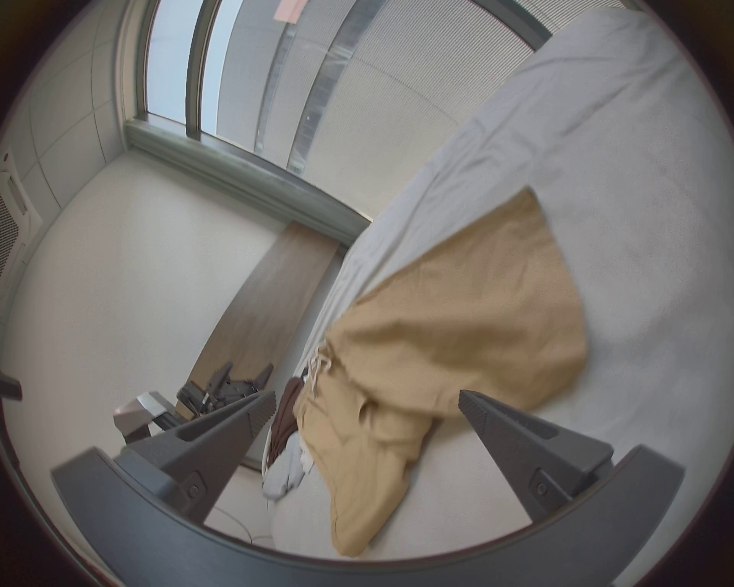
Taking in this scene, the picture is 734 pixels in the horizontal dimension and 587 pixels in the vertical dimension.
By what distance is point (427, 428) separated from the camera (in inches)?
5.95

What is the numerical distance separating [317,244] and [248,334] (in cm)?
73.5

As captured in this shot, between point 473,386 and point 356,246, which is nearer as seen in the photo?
point 473,386

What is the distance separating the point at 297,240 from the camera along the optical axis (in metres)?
1.28

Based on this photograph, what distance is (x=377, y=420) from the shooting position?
0.570 feet

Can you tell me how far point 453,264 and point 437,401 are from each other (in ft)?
0.60

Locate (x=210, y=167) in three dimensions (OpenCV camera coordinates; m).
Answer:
(-1.102, -0.883, 1.013)

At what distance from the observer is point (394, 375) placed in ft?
0.58

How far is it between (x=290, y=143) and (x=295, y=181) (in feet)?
0.82

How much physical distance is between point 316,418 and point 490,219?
1.481ft

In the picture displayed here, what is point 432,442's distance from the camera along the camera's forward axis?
6.06 inches

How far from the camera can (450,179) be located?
16.48 inches

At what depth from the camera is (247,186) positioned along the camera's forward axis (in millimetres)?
1110

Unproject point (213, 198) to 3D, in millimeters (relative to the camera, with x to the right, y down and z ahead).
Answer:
(-1166, -720, 1173)

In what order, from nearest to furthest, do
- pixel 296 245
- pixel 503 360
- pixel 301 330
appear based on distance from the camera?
1. pixel 503 360
2. pixel 301 330
3. pixel 296 245

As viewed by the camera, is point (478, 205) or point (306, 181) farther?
point (306, 181)

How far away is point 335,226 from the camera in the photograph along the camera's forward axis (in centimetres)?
127.6

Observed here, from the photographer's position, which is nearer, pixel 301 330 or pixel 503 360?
pixel 503 360

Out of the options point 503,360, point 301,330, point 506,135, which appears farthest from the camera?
point 301,330

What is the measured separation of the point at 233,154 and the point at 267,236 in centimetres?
63.7

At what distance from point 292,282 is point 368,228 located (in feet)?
1.87

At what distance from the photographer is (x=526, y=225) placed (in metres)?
0.17

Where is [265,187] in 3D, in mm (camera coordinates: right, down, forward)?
(-659, -684, 1097)
